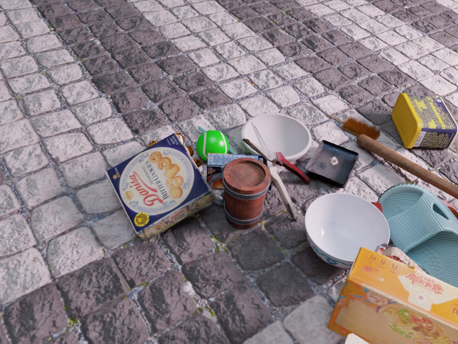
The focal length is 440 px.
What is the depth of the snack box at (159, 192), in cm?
77.4
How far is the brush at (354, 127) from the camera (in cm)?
103.1
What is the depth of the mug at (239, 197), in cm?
78.0
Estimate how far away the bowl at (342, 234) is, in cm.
75.7
